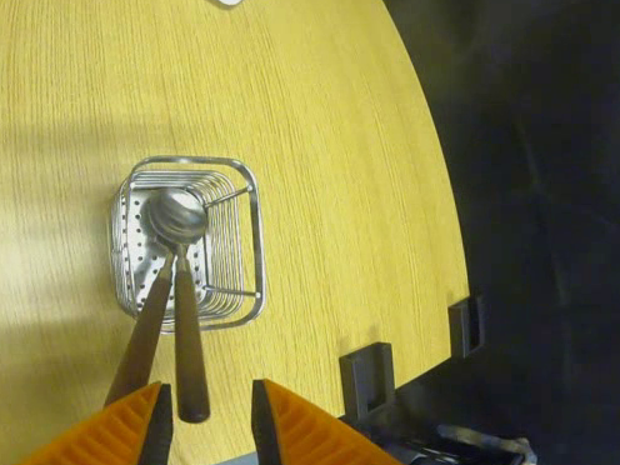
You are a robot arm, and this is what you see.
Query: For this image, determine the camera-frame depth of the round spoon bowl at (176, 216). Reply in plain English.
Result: About 27.2 cm.
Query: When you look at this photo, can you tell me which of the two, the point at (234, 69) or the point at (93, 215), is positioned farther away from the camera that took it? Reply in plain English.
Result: The point at (234, 69), by depth.
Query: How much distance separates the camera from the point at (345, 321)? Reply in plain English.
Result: 38.8 cm from the camera.
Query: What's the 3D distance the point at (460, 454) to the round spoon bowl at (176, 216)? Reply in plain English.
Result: 109.6 cm or so.
